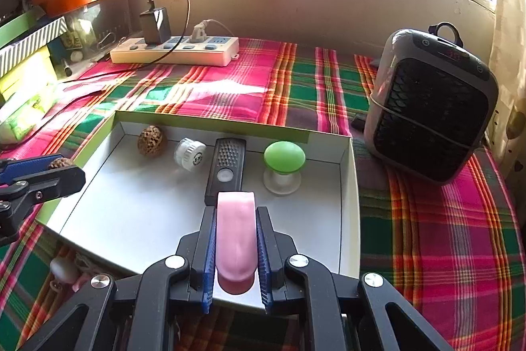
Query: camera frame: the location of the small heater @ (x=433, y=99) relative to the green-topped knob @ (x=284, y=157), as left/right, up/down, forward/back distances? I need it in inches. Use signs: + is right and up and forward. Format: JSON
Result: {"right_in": 4.7, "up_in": 1.8, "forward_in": -1.7}
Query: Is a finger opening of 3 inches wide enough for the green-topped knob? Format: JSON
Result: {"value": true}
